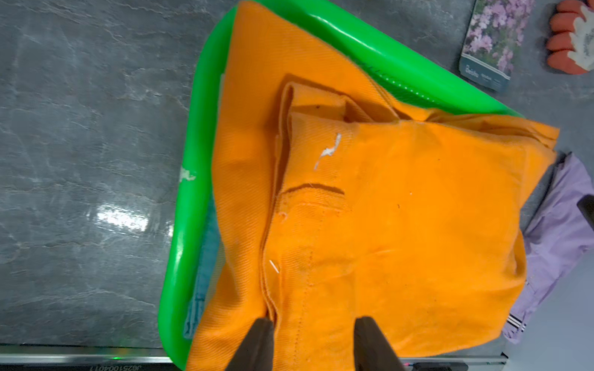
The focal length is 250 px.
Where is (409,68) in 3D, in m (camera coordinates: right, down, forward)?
(0.092, -0.089, 0.203)

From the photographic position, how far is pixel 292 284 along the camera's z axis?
6.50 inches

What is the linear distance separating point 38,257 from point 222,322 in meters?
0.19

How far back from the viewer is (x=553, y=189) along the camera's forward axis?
50.7cm

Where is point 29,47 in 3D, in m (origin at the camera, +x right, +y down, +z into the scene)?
(-0.188, -0.091, 0.187)

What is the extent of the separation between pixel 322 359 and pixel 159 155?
0.21 metres

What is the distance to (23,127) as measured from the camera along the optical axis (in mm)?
196

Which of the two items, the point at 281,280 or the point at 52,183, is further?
the point at 52,183

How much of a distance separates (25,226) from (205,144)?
0.599 feet

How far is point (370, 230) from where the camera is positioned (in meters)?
0.21

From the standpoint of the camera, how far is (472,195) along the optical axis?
0.791 feet

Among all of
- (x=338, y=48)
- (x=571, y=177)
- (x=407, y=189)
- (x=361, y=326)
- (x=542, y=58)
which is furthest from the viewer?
(x=571, y=177)

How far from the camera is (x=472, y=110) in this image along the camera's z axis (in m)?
0.25

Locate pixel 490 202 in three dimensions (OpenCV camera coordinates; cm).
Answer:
(19.6, 1.6, 24.7)

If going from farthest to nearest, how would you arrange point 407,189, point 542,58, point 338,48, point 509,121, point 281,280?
1. point 542,58
2. point 509,121
3. point 407,189
4. point 338,48
5. point 281,280

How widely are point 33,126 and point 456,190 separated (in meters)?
0.35

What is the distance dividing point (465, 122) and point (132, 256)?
13.62 inches

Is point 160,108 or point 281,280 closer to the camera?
point 281,280

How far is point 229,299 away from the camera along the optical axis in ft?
0.48

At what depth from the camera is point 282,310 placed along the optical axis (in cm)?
16.3

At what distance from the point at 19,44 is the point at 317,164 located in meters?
0.22

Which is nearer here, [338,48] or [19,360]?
[338,48]

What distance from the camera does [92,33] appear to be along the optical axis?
7.75 inches
